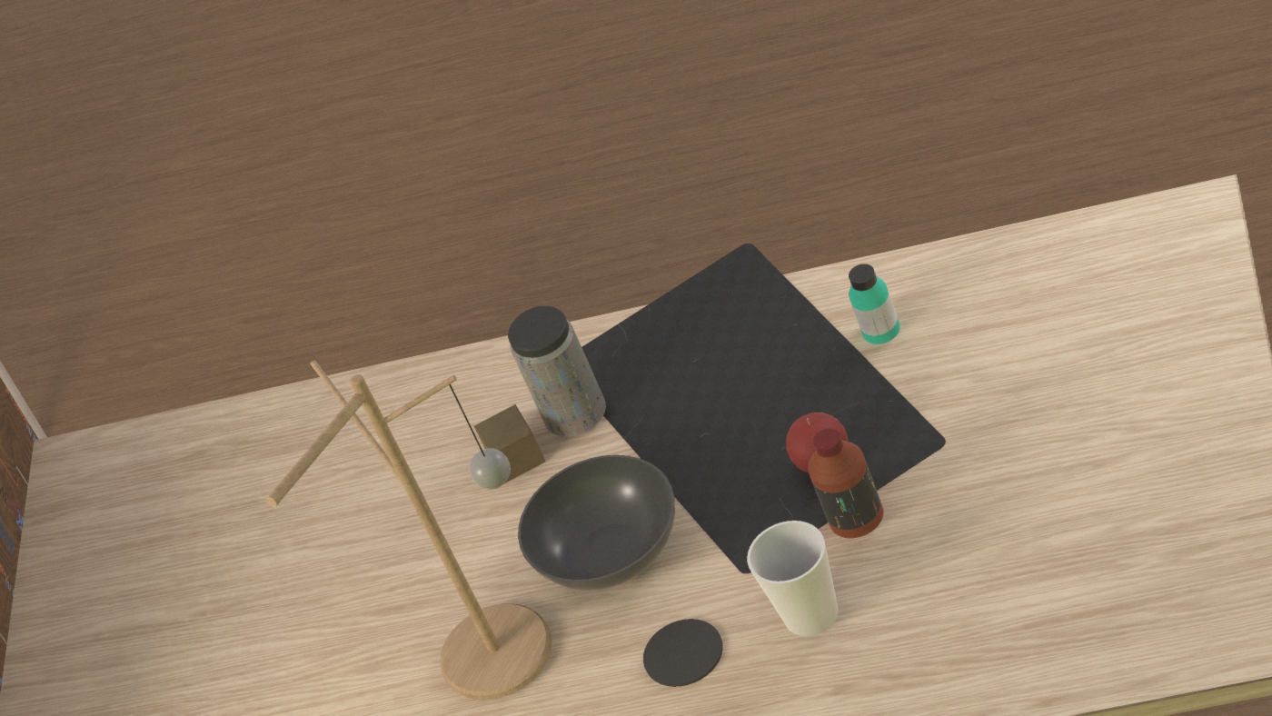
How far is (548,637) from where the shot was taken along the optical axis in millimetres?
3959

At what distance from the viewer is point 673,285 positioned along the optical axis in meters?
5.24

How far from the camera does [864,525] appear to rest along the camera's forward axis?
3.93m

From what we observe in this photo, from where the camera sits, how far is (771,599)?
3.83 metres

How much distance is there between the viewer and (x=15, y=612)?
4.24 meters

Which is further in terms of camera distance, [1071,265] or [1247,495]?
[1071,265]

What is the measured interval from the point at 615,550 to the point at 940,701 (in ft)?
1.50

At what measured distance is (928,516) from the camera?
12.909 ft

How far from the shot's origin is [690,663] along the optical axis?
3.89 m

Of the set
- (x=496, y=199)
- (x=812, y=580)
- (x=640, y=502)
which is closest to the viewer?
(x=812, y=580)

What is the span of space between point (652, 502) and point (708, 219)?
4.378 ft

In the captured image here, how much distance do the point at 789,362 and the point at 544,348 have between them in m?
0.29

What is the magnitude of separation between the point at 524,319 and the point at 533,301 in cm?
120.7

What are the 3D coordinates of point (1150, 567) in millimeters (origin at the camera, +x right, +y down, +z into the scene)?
(540, 220, 3798)

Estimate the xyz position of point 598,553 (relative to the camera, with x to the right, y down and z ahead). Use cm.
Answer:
(-4.2, 21.8, 403.2)

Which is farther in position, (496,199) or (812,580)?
(496,199)

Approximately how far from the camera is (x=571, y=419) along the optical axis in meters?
4.14

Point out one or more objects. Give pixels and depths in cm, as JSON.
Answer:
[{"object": "cup", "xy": [795, 575], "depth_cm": 388.7}, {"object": "coaster", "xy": [682, 652], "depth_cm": 389.9}]
